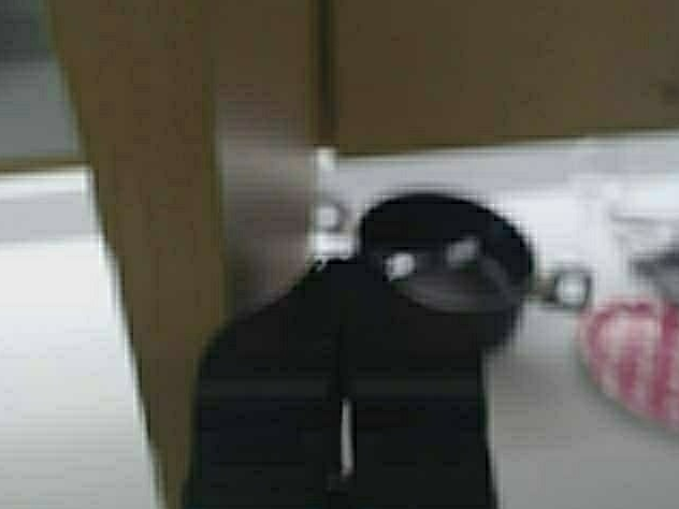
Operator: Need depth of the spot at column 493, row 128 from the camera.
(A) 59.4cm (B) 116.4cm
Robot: (A)
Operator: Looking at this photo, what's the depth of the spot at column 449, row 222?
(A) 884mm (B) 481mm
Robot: (A)
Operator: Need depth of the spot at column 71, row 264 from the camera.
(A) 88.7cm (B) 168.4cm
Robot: (A)
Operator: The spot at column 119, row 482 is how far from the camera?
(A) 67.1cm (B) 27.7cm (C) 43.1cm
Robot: (A)
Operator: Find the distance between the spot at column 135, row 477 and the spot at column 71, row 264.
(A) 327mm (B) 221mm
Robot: (A)
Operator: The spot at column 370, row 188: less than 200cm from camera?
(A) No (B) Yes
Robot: (B)
